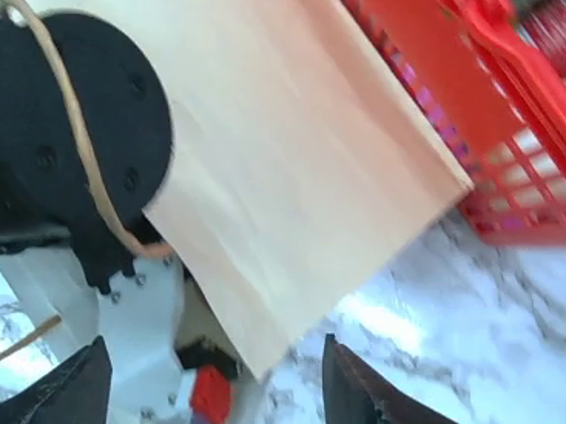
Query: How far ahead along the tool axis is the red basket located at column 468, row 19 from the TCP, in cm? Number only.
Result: 16.9
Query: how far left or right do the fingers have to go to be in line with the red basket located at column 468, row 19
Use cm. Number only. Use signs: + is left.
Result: -10.6
